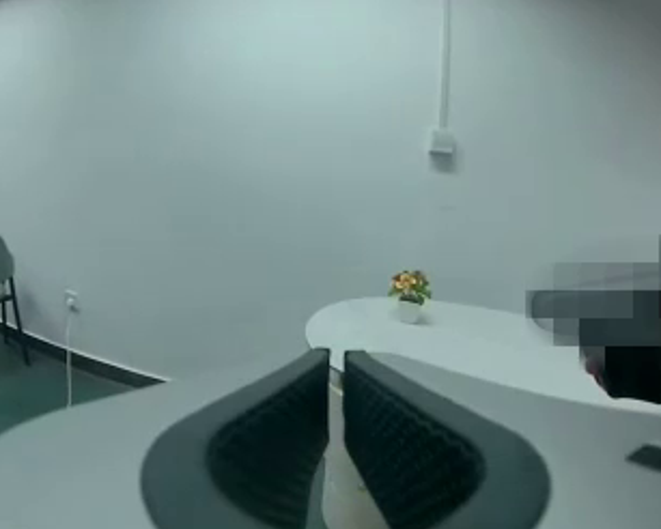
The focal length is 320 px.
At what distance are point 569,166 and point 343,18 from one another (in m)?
1.266

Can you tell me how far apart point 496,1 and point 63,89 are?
2271 mm

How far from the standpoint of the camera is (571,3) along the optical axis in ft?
3.557

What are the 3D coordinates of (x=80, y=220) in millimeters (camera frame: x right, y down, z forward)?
(-1256, -171, 1398)

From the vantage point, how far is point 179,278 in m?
1.431

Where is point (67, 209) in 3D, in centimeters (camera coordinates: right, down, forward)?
(-134.7, -22.3, 139.0)

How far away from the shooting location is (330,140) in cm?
128.3

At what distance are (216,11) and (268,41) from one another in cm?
32.0

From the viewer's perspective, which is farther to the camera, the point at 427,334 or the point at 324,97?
the point at 324,97

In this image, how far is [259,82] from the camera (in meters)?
1.242

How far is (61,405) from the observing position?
125.7 cm

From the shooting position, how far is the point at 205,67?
1.232 metres

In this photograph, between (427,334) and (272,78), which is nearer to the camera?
(427,334)

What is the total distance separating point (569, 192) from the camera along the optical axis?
50.99 inches

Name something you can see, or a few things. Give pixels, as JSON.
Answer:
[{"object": "table", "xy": [507, 342]}]

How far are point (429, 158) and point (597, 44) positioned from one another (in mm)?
1166

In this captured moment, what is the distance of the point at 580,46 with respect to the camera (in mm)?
1137
